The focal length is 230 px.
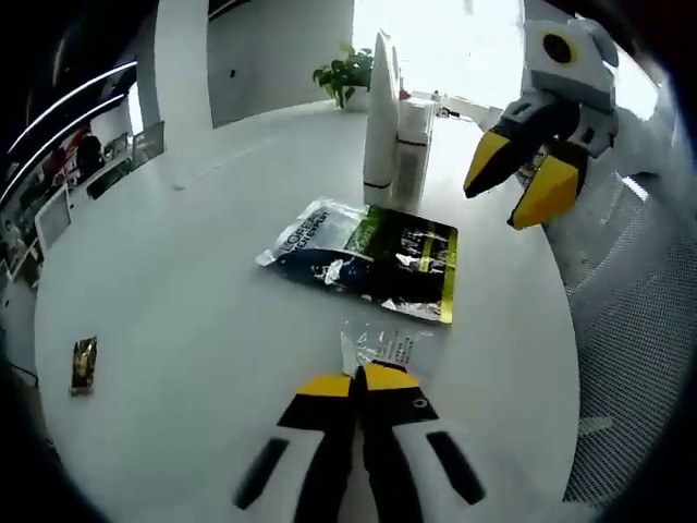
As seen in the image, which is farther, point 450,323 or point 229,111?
point 229,111

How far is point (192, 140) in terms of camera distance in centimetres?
66.8

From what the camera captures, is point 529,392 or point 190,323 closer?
point 529,392

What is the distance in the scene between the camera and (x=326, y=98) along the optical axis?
2.102 metres

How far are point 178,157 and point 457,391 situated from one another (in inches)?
31.45

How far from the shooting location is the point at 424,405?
6.7 cm

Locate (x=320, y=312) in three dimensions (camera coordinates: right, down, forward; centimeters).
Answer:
(-2.2, 3.4, 15.2)

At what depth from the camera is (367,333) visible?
0.464 ft

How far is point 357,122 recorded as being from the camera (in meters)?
0.646

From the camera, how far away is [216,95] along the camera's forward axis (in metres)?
2.235

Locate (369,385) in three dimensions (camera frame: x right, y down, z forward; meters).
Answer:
(0.006, 0.049, 0.082)

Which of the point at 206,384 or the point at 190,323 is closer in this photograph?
the point at 206,384

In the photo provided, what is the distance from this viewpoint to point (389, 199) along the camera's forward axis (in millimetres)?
227

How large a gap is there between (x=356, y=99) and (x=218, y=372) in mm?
1051

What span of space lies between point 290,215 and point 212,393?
18.6 centimetres

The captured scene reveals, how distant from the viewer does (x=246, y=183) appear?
0.300 m

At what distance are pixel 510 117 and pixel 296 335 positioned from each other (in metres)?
0.212
